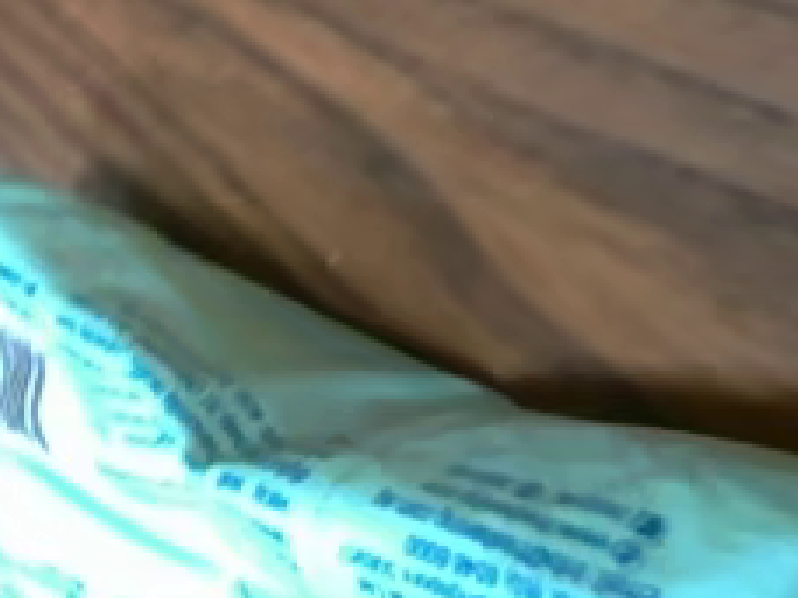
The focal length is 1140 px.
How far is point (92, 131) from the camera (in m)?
0.15
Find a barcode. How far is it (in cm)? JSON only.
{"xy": [15, 368], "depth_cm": 12.9}
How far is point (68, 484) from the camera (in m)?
0.12
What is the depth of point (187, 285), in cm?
12.3
